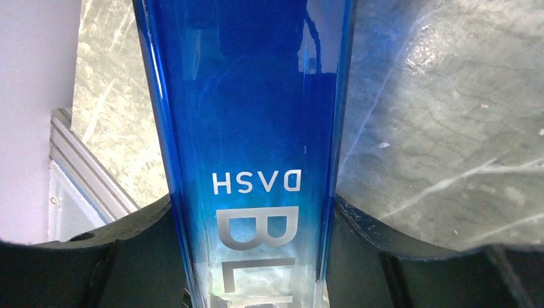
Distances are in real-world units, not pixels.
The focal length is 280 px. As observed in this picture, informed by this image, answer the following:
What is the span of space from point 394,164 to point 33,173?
446 millimetres

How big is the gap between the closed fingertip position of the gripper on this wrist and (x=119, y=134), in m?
0.20

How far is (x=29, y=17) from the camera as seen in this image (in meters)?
0.27

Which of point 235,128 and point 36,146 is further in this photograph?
point 36,146

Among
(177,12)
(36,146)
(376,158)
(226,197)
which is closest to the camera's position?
(177,12)

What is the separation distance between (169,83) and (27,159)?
38.4 cm

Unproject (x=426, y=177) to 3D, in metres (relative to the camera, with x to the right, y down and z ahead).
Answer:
(0.079, 0.011, 0.140)

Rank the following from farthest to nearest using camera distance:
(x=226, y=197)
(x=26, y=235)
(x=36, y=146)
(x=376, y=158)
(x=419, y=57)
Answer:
(x=26, y=235) → (x=36, y=146) → (x=376, y=158) → (x=419, y=57) → (x=226, y=197)

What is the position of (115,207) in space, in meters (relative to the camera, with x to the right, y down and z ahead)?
(-0.181, 0.060, 0.320)

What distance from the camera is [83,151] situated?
33.2cm

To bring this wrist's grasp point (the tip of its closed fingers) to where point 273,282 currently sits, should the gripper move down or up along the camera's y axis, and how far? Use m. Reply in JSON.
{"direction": "down", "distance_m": 0.038}

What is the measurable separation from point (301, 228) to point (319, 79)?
0.190 feet

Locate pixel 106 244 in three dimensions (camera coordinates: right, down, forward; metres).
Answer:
(-0.039, 0.021, 0.066)

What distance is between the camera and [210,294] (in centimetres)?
12.2

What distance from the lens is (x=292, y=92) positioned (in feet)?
0.31

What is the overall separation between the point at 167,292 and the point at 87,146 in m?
0.30

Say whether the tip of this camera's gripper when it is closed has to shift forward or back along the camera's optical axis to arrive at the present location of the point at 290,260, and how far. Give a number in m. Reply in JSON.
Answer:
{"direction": "back", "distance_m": 0.033}

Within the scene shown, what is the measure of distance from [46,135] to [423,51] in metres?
0.43

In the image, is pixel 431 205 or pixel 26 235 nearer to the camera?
pixel 431 205

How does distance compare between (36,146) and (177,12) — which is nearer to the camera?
(177,12)

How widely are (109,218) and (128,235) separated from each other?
0.30m

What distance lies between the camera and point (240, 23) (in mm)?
85

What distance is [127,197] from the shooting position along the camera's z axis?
0.30m

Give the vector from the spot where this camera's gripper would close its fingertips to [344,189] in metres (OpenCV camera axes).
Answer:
(0.050, 0.003, 0.016)

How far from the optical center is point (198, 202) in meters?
0.10

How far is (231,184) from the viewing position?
103 mm

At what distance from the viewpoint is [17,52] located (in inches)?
10.93
